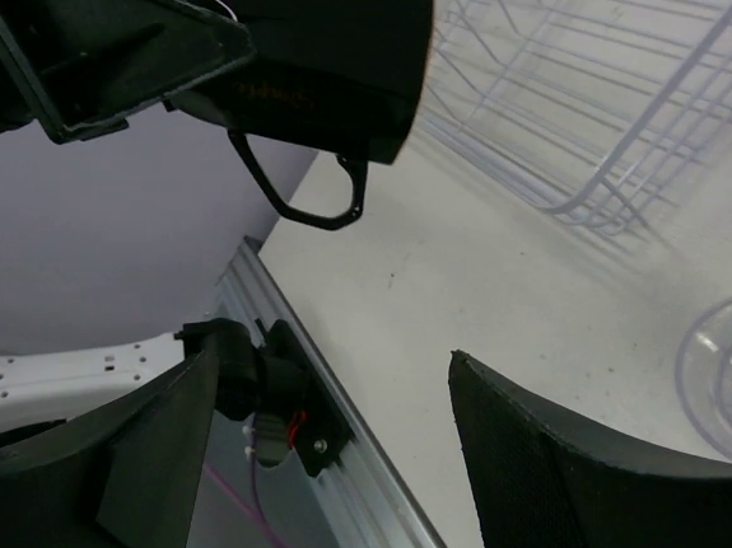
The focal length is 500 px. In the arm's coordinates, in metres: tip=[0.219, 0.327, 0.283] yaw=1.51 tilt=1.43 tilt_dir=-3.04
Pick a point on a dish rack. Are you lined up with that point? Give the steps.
Dish rack: pixel (583, 90)
Spot straight below the gripper: (653, 451)
Error right in the picture ~ 0.027 m, ignoring height (the point only appears left of the landing spot because of the viewpoint)
Error up in the picture ~ 0.284 m
Picture right, in the arm's axes = (cos(yaw), sin(yaw)) = (cos(1.51), sin(1.51)) = (0.061, 0.998)
Picture up, in the arm's axes = (-sin(yaw), cos(yaw)) = (-0.998, 0.061)
Move = error right * picture right + error up * picture up = 0.027 * (0.061, 0.998) + 0.284 * (-0.998, 0.061) = (-0.282, 0.044) m
New position = tip + move = (0.219, 0.327) + (-0.282, 0.044) = (-0.063, 0.371) m
Length of the move = sqrt((-0.282)**2 + 0.044**2) = 0.285 m
Lined up (within 0.02 m)? 0.285 >= 0.02, so no
